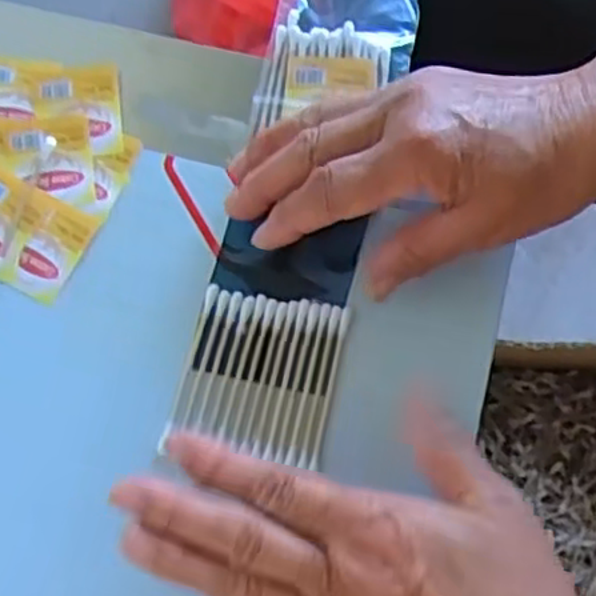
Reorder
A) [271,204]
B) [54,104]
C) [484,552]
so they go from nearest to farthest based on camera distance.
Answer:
[484,552], [271,204], [54,104]

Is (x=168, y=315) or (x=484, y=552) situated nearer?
(x=484, y=552)

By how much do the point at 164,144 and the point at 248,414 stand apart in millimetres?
129

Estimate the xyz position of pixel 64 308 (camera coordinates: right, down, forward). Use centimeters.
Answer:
(-10.1, 0.5, 37.4)

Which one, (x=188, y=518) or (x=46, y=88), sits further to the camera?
(x=46, y=88)

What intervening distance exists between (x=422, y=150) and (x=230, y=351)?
0.124 m

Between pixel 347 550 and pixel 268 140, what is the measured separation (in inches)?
6.46

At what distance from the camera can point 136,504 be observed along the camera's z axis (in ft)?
1.007

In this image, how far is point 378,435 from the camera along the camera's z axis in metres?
0.333

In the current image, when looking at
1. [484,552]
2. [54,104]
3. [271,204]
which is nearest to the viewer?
[484,552]

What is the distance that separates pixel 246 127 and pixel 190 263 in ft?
0.222

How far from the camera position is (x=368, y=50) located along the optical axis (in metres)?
0.380

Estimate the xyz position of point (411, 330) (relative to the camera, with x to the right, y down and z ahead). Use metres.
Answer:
(0.047, 0.013, 0.350)

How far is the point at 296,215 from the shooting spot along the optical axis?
0.331m

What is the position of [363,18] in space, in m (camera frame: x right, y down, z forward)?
(0.030, -0.129, 0.384)

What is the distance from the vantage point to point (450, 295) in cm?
35.0

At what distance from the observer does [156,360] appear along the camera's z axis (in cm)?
36.9

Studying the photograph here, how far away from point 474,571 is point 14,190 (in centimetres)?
25.3

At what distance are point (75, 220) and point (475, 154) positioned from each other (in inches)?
7.18

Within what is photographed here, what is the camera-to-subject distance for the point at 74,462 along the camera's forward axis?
361 mm

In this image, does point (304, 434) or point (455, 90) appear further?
point (304, 434)

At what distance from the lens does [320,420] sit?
354 millimetres

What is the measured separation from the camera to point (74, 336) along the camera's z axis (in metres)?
0.371
